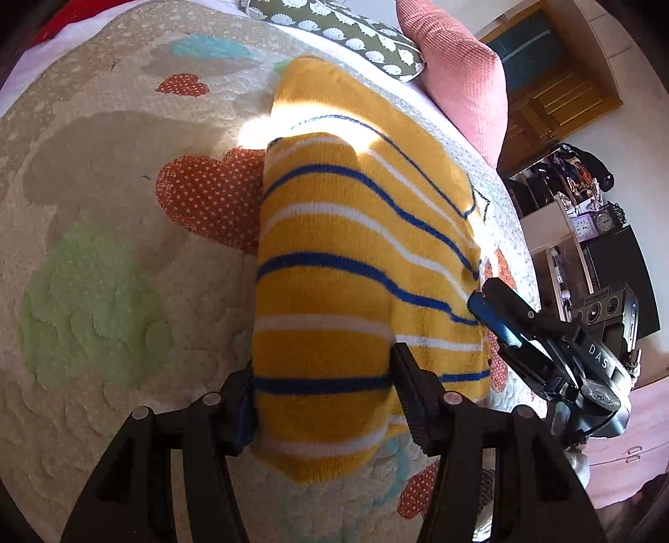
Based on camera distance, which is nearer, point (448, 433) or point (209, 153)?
point (448, 433)

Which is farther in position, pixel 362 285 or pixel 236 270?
pixel 236 270

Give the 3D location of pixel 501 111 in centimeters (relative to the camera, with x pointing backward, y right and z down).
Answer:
(-37.2, 36.5, -36.5)

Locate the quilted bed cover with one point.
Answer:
(96, 267)

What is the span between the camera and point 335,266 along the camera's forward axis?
9.8 centimetres

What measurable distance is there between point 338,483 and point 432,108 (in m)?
0.67

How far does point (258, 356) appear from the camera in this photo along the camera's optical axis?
0.09m

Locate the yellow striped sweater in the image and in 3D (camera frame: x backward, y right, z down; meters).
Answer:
[360, 267], at (-0.103, 0.011, -0.005)

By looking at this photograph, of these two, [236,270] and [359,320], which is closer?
[359,320]

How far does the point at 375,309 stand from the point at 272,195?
0.223 feet

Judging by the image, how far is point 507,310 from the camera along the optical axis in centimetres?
14.1

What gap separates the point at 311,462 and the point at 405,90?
0.60 metres

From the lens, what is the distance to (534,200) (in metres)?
1.51

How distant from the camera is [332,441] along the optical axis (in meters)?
0.08

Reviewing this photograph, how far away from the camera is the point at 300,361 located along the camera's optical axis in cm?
8.8

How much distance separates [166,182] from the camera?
0.12 meters

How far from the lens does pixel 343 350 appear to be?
92 millimetres

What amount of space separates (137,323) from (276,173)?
97 mm

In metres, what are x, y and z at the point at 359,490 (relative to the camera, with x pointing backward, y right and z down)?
(-0.115, 0.016, 0.126)
